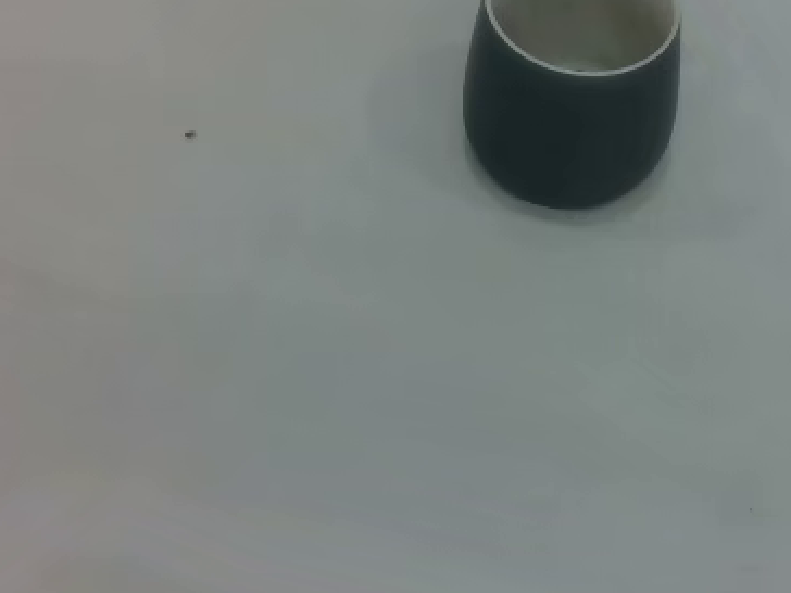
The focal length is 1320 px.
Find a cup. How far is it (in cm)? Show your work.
Location: (572, 83)
Opposite edges: (468, 70), (679, 70)
Size in pixels = 679 - 468 = 211 px
Physical size ≈ 8.8 cm
Depth = focal length · physical size / size in pixels = 1320 · 8.8 / 211 = 55.1 cm
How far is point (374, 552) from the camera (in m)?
0.503
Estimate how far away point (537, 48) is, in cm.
58.9
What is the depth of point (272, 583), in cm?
49.4
